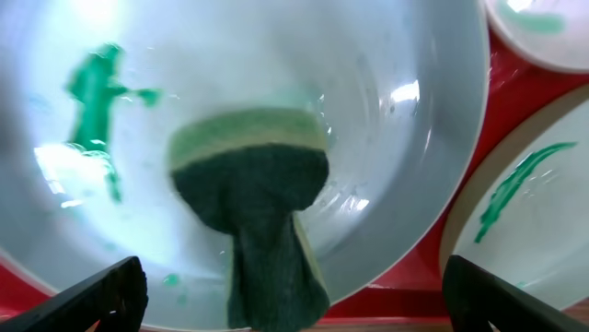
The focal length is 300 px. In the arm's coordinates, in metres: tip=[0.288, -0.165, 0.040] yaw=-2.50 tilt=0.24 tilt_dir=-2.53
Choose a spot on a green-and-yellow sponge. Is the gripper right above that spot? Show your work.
Green-and-yellow sponge: pixel (258, 212)
Going straight down, the gripper lands at: (281, 237)
Gap right in the picture ≈ -0.008 m
Gap up in the picture ≈ 0.012 m
Picture right, in the arm's axes = (cos(yaw), sin(yaw)) = (cos(-2.50), sin(-2.50)) = (-0.801, -0.598)
Picture up, in the arm's axes = (-sin(yaw), cos(yaw)) = (0.598, -0.801)
Move = gap right · picture right + gap up · picture up = -0.008 · (-0.801, -0.598) + 0.012 · (0.598, -0.801) = (0.014, -0.005) m
New position = tip + move = (0.288, -0.165) + (0.014, -0.005) = (0.302, -0.170) m
Length of the move = √(0.014² + (-0.005)²) = 0.015 m
Lined up (within 0.02 m)? 0.015 < 0.02, so yes
